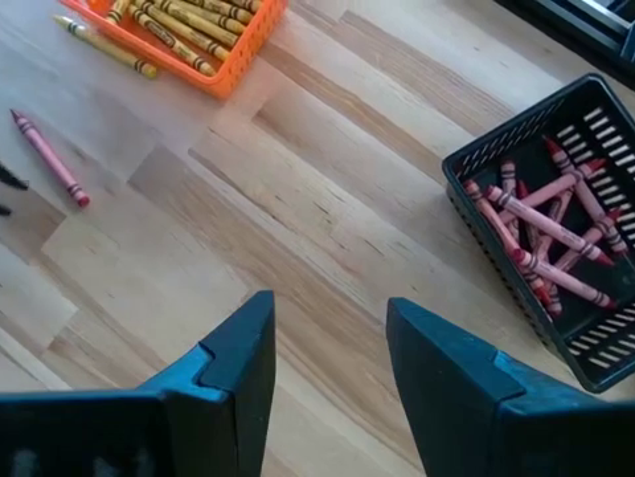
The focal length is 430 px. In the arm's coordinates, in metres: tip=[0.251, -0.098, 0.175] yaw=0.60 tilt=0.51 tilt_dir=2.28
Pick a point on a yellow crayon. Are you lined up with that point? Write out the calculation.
Yellow crayon: pixel (80, 32)
Going straight down, the gripper lands at: (334, 307)
Offset right in the picture ≈ -0.190 m
Offset up in the picture ≈ 0.206 m
Picture right, in the arm's axes = (cos(yaw), sin(yaw)) = (cos(0.60), sin(0.60)) = (0.825, 0.565)
Picture up, in the arm's axes = (-sin(yaw), cos(yaw)) = (-0.565, 0.825)
Move = offset right * picture right + offset up * picture up = -0.190 * (0.825, 0.565) + 0.206 * (-0.565, 0.825) = (-0.273, 0.063) m
New position = tip + move = (0.251, -0.098) + (-0.273, 0.063) = (-0.022, -0.035) m
Distance to move = sqrt((-0.273)^2 + 0.063^2) = 0.280 m
Lined up (within 0.02 m)? 0.280 >= 0.02, so no
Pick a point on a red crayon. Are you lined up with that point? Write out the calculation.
Red crayon: pixel (39, 143)
Going straight down, the gripper lands at: (334, 307)
Offset right in the picture ≈ -0.214 m
Offset up in the picture ≈ 0.118 m
Picture right, in the arm's axes = (cos(yaw), sin(yaw)) = (cos(0.60), sin(0.60)) = (0.825, 0.565)
Picture up, in the arm's axes = (-sin(yaw), cos(yaw)) = (-0.565, 0.825)
Move = offset right * picture right + offset up * picture up = -0.214 * (0.825, 0.565) + 0.118 * (-0.565, 0.825) = (-0.243, -0.024) m
New position = tip + move = (0.251, -0.098) + (-0.243, -0.024) = (0.008, -0.122) m
Distance to move = sqrt((-0.243)^2 + (-0.024)^2) = 0.244 m
Lined up (within 0.02 m)? 0.244 >= 0.02, so no
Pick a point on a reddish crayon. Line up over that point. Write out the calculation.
Reddish crayon: pixel (589, 200)
Going straight down, the gripper lands at: (334, 307)
Offset right in the picture ≈ 0.172 m
Offset up in the picture ≈ 0.071 m
Picture right, in the arm's axes = (cos(yaw), sin(yaw)) = (cos(0.60), sin(0.60)) = (0.825, 0.565)
Picture up, in the arm's axes = (-sin(yaw), cos(yaw)) = (-0.565, 0.825)
Move = offset right * picture right + offset up * picture up = 0.172 * (0.825, 0.565) + 0.071 * (-0.565, 0.825) = (0.102, 0.156) m
New position = tip + move = (0.251, -0.098) + (0.102, 0.156) = (0.353, 0.058) m
Distance to move = sqrt(0.102^2 + 0.156^2) = 0.186 m
Lined up already (within 0.02 m)? 0.186 >= 0.02, so no
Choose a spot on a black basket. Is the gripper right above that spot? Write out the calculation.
Black basket: pixel (606, 342)
Going straight down, the gripper lands at: (334, 307)
Offset right in the picture ≈ 0.169 m
Offset up in the picture ≈ -0.021 m
Picture right, in the arm's axes = (cos(yaw), sin(yaw)) = (cos(0.60), sin(0.60)) = (0.825, 0.565)
Picture up, in the arm's axes = (-sin(yaw), cos(yaw)) = (-0.565, 0.825)
Move = offset right * picture right + offset up * picture up = 0.169 * (0.825, 0.565) + (-0.021) * (-0.565, 0.825) = (0.151, 0.078) m
New position = tip + move = (0.251, -0.098) + (0.151, 0.078) = (0.402, -0.020) m
Distance to move = sqrt(0.151^2 + 0.078^2) = 0.170 m
Lined up (within 0.02 m)? 0.170 >= 0.02, so no
